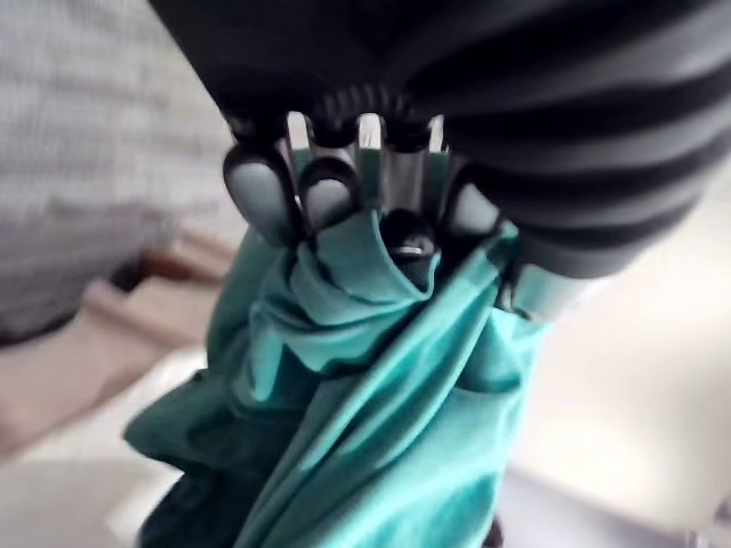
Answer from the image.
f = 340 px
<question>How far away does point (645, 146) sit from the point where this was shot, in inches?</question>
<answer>2.6</answer>
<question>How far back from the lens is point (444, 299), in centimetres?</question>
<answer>9.8</answer>
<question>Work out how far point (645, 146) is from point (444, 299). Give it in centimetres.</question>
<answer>5.4</answer>
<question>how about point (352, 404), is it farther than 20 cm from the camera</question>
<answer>no</answer>
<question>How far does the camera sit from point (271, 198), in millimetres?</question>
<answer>97</answer>
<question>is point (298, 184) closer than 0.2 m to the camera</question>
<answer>yes</answer>
